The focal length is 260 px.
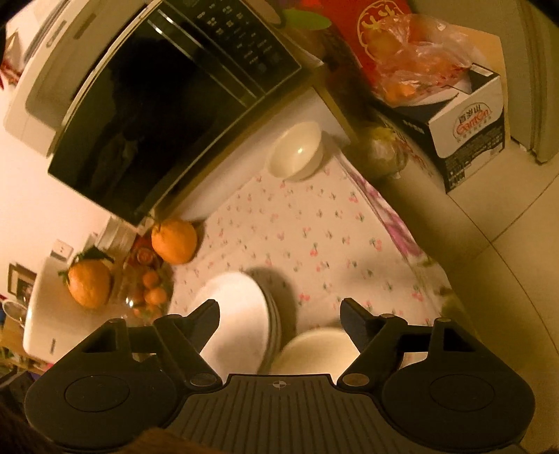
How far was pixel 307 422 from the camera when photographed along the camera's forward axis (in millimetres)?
43

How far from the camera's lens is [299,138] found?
0.414 m

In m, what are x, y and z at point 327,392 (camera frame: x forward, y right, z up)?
(0.052, 0.011, -0.035)

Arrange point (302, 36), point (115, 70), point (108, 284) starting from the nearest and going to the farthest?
point (115, 70), point (302, 36), point (108, 284)

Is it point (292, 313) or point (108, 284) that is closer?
point (292, 313)

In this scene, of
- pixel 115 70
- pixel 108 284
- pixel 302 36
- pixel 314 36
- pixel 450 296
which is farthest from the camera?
pixel 314 36

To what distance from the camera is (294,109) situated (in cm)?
44.0

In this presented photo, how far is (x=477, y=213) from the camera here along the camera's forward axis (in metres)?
0.473

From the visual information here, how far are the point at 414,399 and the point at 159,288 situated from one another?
0.520m

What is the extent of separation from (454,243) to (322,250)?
0.374 m

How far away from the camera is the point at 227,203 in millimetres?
518

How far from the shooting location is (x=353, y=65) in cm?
49.7

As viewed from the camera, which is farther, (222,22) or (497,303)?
(497,303)

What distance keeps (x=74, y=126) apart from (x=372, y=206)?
1.548ft

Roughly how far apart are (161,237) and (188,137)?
19.6 cm

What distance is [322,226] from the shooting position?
0.342 m

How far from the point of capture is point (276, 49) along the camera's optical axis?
0.314 meters

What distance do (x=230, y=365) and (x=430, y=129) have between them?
0.509 meters

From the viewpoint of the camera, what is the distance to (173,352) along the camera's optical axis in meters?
0.065

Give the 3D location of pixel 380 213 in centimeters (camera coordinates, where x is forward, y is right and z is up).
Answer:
(29.9, 12.2, 3.4)

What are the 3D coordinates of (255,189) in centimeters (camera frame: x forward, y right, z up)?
(47.8, -4.6, 9.7)

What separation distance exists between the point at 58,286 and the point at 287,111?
583 millimetres

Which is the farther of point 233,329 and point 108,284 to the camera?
point 108,284
